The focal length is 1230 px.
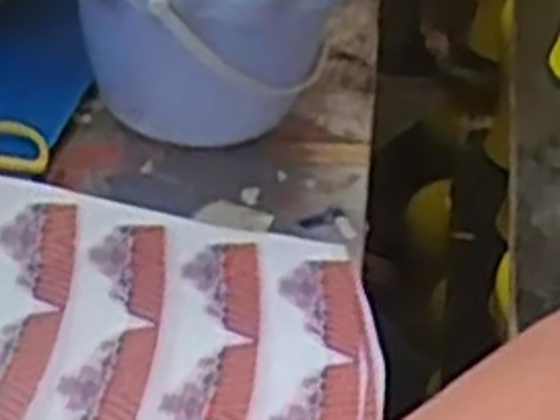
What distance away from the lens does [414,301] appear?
4.316ft

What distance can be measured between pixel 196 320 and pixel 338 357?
0.064m

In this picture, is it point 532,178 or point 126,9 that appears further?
point 532,178

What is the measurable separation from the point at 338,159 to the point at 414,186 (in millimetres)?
627

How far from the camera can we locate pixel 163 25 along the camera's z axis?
0.542m

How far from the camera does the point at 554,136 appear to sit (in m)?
0.802

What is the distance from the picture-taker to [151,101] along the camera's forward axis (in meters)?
0.606

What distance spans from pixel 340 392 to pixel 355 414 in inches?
0.53

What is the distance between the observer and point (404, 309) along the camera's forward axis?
131.1 centimetres

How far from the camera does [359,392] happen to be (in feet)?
1.691

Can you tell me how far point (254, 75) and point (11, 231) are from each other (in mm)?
134

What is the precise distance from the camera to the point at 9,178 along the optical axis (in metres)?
0.578

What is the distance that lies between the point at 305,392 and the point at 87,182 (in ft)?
0.533

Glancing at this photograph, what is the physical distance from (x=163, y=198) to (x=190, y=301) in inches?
2.56

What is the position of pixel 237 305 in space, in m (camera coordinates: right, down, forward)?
(-0.019, 0.042, 0.546)

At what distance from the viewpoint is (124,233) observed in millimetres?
570

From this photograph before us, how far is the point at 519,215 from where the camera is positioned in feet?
2.422

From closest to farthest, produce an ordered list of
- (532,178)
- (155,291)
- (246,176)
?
(155,291), (246,176), (532,178)

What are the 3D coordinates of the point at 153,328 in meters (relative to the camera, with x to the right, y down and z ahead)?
(-0.055, 0.051, 0.532)

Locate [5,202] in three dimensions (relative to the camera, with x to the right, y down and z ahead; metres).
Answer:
(-0.128, -0.003, 0.567)

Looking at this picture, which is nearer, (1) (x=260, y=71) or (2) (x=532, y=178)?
(1) (x=260, y=71)

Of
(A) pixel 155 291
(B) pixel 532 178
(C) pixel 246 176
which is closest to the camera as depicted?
(A) pixel 155 291
